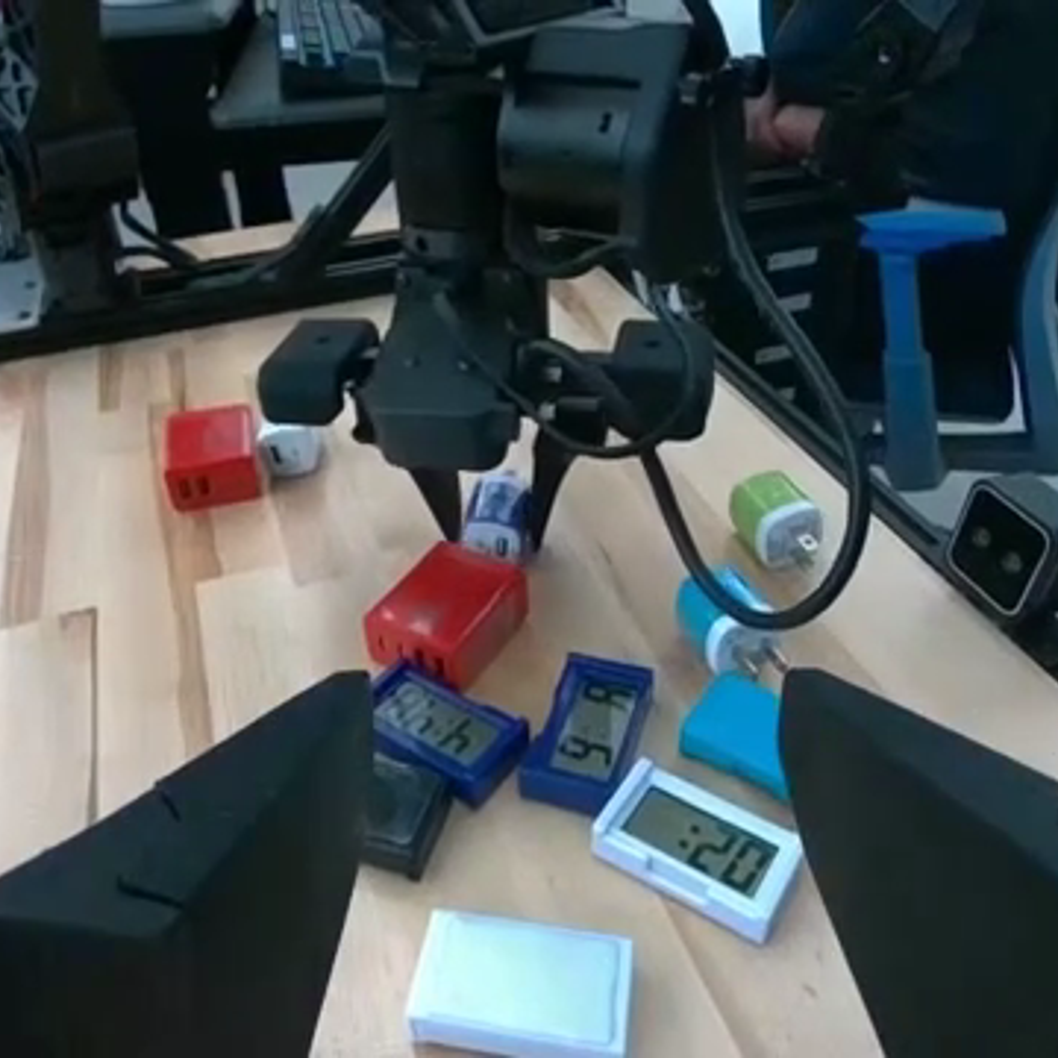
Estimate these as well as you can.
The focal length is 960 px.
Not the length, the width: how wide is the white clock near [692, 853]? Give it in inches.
1.5 in or so.
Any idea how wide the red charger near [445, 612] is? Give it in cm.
I'd estimate 5.9 cm.
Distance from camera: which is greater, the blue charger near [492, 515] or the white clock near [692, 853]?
That's the blue charger.
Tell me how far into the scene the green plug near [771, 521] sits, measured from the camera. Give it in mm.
Close to 417 mm.
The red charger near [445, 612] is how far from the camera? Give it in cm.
I'd say 37.9 cm.
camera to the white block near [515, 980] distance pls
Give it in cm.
Depth: 27.2 cm.
